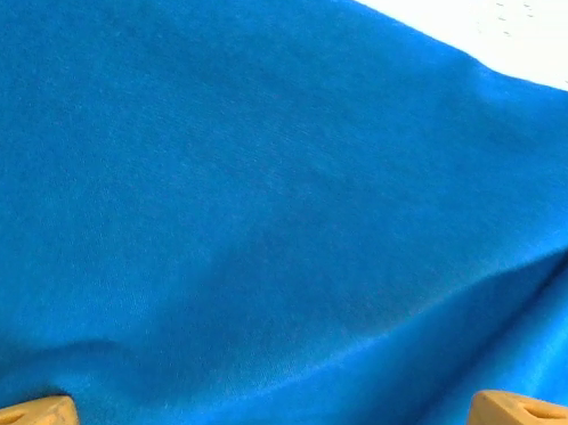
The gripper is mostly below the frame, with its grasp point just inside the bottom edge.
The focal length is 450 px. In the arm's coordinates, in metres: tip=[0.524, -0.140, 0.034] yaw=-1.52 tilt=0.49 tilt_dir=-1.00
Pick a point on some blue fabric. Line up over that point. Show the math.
Blue fabric: pixel (234, 212)
Going straight down, the gripper lands at: (256, 397)
Gap right in the image: about -0.001 m
Gap up in the image: about 0.042 m
Image right, in the arm's axes = (cos(yaw), sin(yaw)) = (cos(-1.52), sin(-1.52)) = (0.051, -0.999)
Image up, in the arm's axes = (-sin(yaw), cos(yaw)) = (0.999, 0.051)
Move = gap right * image right + gap up * image up = -0.001 * (0.051, -0.999) + 0.042 * (0.999, 0.051) = (0.042, 0.003) m
Goal = tip + move = (0.524, -0.140) + (0.042, 0.003) = (0.566, -0.137) m
Distance to move = sqrt(0.042^2 + 0.003^2) = 0.042 m
Lined up before moving (within 0.02 m)? 0.042 >= 0.02, so no
